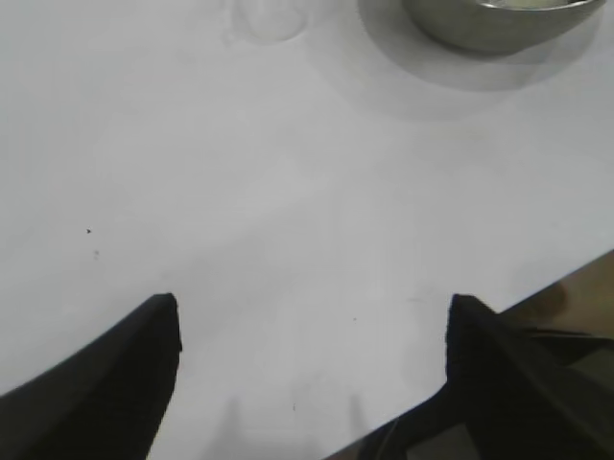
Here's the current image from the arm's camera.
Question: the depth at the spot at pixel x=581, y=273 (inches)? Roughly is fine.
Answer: 14

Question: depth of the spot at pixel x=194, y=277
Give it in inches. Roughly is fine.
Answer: 14

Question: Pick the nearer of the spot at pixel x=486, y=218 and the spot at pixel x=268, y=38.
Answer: spot at pixel x=486, y=218

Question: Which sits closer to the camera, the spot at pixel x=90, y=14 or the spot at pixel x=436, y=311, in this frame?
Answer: spot at pixel x=436, y=311

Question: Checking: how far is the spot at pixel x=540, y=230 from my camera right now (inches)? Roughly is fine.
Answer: 14

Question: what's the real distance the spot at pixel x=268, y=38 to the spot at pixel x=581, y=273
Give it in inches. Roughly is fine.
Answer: 12

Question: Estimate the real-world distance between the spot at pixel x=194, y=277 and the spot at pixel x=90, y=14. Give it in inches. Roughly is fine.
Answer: 11

